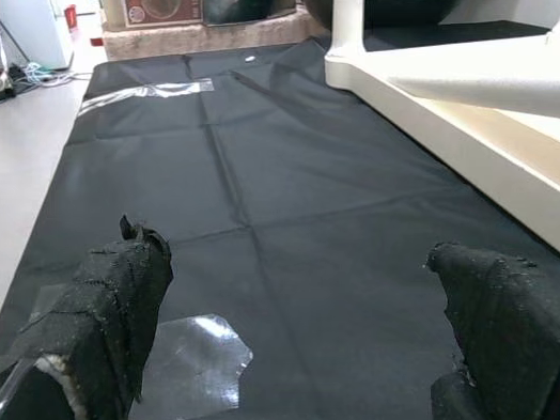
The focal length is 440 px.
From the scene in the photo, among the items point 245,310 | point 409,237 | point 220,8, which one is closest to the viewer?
point 245,310

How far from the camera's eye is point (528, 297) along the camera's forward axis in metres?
0.073

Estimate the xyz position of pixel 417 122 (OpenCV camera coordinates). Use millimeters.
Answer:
(127, -81, 400)

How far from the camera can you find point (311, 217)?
302 millimetres

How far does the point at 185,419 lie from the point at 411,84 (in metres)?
0.368

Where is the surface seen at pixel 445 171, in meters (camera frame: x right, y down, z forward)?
(0.134, -0.031, 0.353)

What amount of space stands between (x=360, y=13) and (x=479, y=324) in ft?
1.747

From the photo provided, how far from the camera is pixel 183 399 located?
0.190 m

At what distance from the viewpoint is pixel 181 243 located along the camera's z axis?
0.930 feet

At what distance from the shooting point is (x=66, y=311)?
0.070 m

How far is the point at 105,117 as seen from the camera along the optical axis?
49.0cm

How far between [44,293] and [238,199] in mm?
142

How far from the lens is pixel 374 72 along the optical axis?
0.498 m

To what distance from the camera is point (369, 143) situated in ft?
1.325

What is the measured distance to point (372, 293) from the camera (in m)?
0.239

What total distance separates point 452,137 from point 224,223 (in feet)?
0.648

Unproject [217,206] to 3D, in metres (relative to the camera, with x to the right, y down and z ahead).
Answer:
(-0.046, -0.003, 0.320)

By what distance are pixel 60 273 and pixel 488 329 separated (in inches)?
9.80

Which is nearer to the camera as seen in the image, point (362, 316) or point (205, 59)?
point (362, 316)

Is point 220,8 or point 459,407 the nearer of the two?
point 459,407

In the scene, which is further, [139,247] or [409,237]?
[409,237]

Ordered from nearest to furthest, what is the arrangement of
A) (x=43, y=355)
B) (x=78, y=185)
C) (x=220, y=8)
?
(x=43, y=355)
(x=78, y=185)
(x=220, y=8)

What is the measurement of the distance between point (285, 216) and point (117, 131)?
241 millimetres
